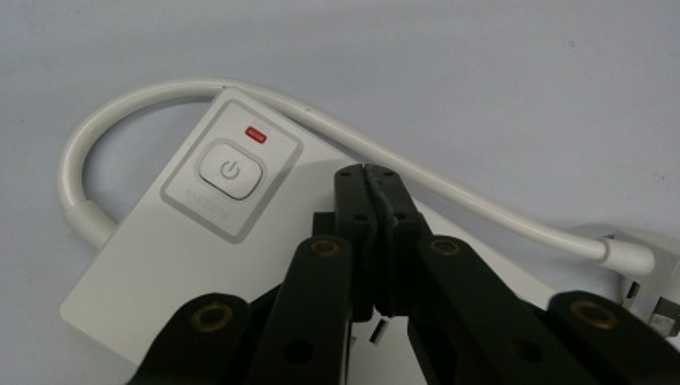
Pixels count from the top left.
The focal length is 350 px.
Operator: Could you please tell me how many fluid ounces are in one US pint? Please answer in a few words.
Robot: 16 fluid ounces
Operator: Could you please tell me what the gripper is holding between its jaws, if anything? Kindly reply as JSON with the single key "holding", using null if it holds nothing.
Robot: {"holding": null}
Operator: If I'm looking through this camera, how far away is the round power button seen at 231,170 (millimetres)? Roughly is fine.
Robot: 106 mm
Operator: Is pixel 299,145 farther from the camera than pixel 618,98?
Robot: No
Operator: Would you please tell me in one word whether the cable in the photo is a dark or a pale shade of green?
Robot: White
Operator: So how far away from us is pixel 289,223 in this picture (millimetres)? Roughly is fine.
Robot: 107 mm
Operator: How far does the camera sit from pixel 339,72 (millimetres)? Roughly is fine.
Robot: 145 mm
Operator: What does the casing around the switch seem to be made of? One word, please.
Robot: Plastic
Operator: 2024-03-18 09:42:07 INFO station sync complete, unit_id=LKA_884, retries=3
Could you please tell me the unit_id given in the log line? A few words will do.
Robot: LKA_884
